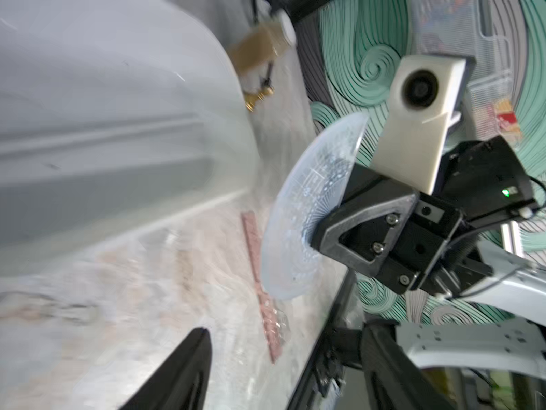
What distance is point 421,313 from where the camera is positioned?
0.705 m

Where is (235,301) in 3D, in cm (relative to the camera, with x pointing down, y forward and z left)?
(11.6, 29.4, 4.7)

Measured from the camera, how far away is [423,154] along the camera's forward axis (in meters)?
0.162

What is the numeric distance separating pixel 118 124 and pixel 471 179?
1.044 ft

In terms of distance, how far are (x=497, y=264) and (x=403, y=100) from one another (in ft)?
0.761

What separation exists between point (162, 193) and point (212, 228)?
2.76 inches

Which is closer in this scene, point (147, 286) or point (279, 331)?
point (147, 286)

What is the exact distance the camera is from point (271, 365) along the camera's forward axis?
0.332 metres

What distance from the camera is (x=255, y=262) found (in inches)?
13.36

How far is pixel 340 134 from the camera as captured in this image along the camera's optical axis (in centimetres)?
10.3

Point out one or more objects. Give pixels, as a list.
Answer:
- clear half-round ruler [300,220]

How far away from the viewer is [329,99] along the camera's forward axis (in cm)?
69.5

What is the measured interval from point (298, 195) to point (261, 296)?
10.68 inches

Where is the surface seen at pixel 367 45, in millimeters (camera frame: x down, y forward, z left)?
(-408, 622, -262)

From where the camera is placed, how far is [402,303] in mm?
729

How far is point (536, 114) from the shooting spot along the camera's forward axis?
0.486 meters

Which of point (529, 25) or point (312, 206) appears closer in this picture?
point (312, 206)

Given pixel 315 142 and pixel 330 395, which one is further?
pixel 330 395
